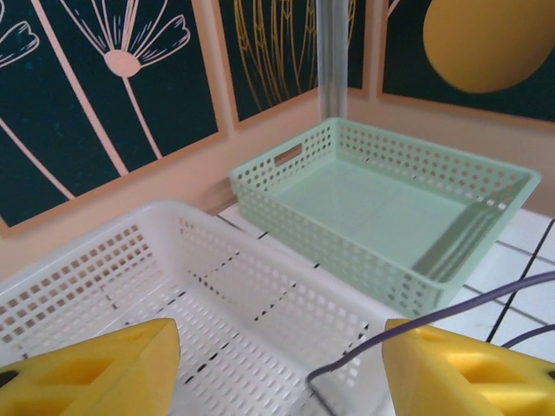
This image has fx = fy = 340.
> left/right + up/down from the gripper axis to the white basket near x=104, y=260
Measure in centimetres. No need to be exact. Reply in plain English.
Move 20 cm left and 15 cm down.
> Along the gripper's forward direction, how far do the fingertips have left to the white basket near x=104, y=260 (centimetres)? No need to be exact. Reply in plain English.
Close to 25 cm.
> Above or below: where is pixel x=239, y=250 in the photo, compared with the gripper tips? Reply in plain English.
In the photo, pixel x=239, y=250 is above the gripper tips.
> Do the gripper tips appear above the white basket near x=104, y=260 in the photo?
No.
